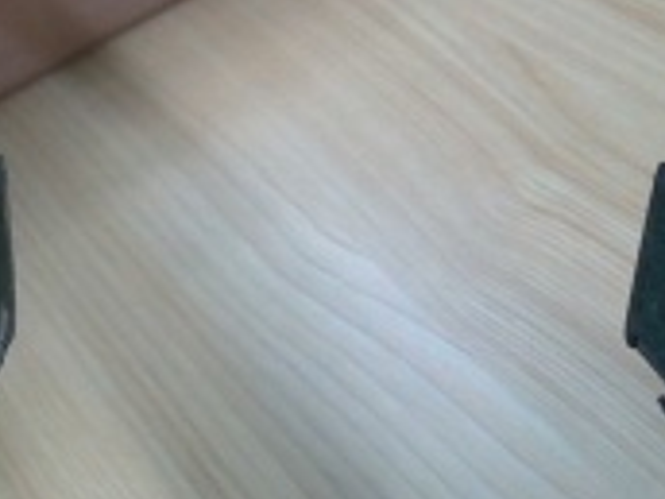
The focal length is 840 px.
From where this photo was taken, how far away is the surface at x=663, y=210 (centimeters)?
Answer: 9.4 cm.
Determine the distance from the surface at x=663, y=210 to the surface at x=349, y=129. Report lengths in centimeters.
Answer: 18.5 cm.
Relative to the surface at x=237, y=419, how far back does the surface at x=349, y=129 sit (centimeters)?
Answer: 5.5 cm.
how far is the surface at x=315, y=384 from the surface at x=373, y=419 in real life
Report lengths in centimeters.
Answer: 1.7 cm.
